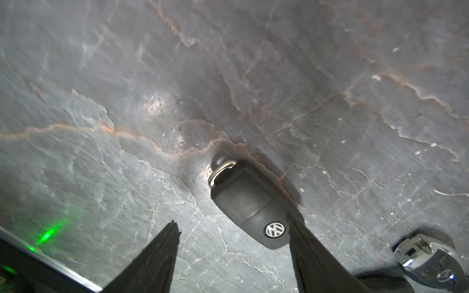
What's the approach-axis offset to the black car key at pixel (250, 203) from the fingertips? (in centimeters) approximately 1.0 cm
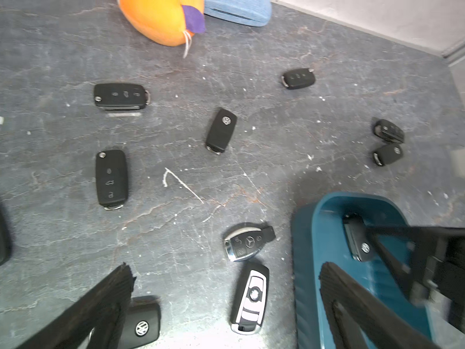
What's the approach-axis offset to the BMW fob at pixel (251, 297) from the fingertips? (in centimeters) approximately 8.5 cm
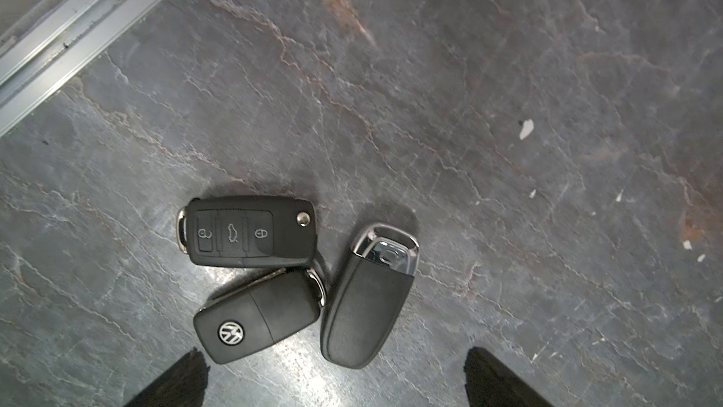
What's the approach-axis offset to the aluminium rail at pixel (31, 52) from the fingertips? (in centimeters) approximately 8.3 cm
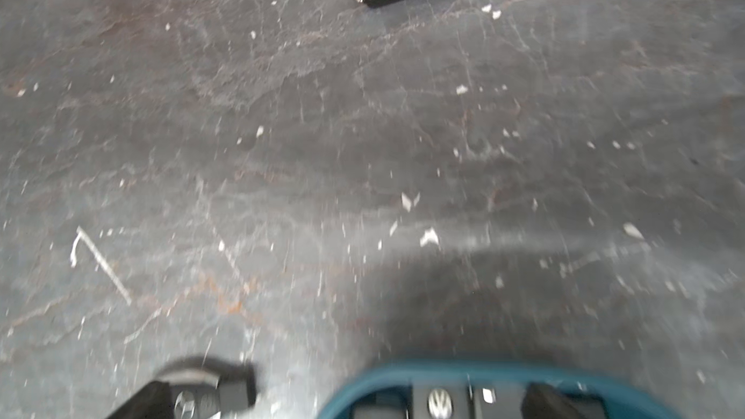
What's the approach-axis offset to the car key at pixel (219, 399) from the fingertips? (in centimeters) approximately 7.9 cm
